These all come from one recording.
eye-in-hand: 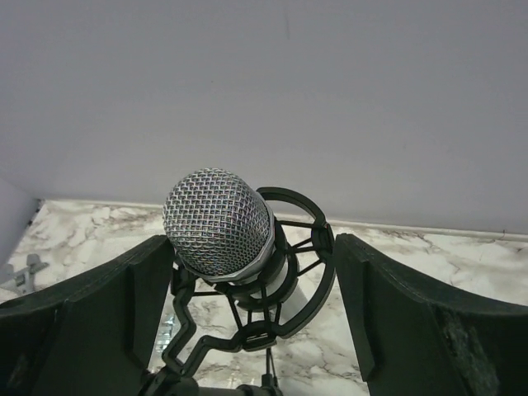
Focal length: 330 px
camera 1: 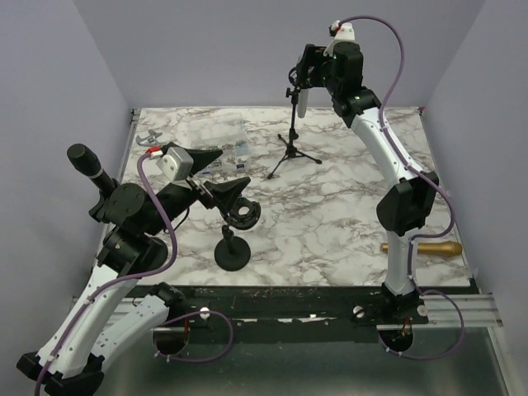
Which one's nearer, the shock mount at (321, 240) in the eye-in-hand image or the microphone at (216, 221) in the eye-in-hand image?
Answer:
microphone
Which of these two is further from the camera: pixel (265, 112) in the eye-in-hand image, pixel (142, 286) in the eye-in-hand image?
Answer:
pixel (265, 112) in the eye-in-hand image
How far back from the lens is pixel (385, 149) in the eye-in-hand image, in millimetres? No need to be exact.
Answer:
365
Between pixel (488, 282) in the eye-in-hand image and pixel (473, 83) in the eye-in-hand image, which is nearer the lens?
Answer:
pixel (473, 83) in the eye-in-hand image
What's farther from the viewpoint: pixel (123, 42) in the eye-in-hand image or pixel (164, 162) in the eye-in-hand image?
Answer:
pixel (164, 162) in the eye-in-hand image
